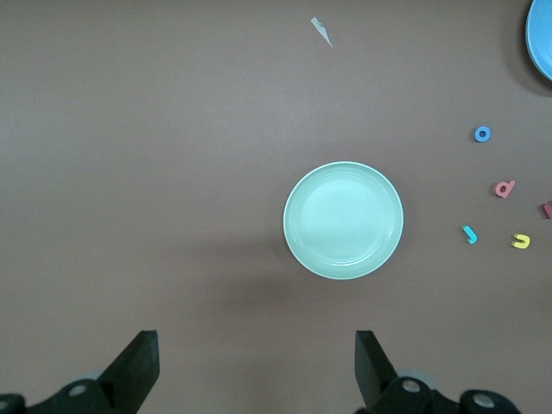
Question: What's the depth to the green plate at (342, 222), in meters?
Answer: 0.571

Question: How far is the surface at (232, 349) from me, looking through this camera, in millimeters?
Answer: 609

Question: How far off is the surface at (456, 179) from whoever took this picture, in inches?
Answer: 22.2

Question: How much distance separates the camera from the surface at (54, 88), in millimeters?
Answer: 551

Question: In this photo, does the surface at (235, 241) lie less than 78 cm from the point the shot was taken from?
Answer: yes

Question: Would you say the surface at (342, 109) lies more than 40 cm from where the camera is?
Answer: yes

